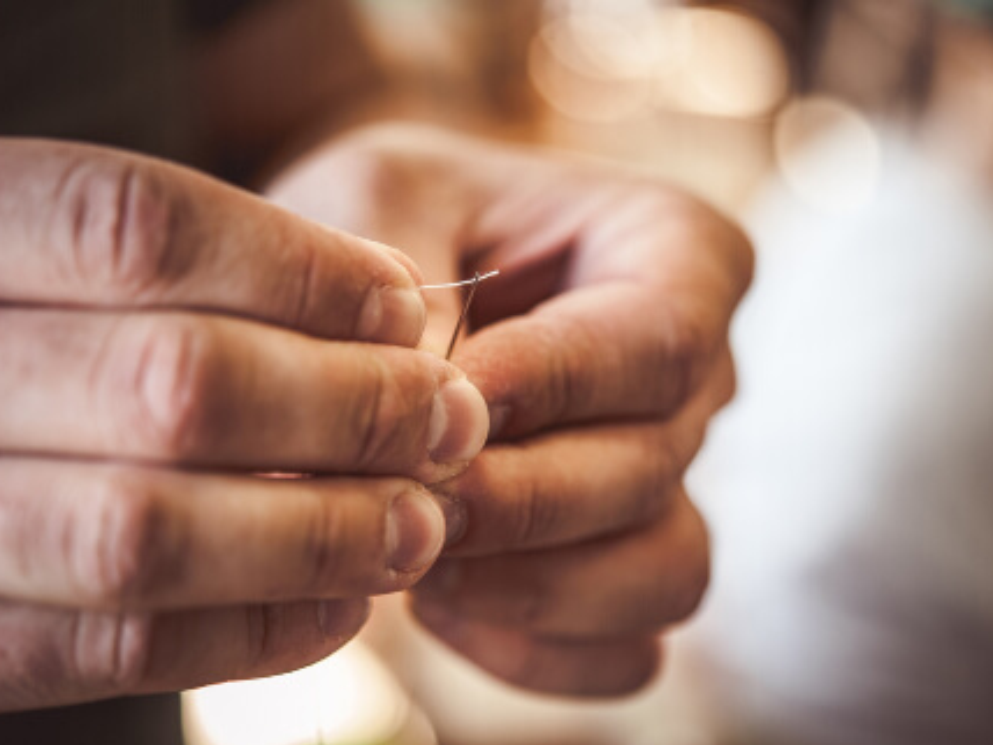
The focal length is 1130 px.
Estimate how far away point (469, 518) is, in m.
0.153
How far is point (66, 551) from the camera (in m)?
0.121
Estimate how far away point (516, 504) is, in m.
0.157
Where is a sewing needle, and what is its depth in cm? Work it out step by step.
Location: (467, 302)
Edges: (444, 358), (476, 272)
Size in pixels = sqrt((476 - 444)^2 + (358 - 272)^2) = 92 px
Actual size: about 1.3 cm
Depth = focal length * actual size / size in pixels = 1130 * 1.3 / 92 = 16.0 cm
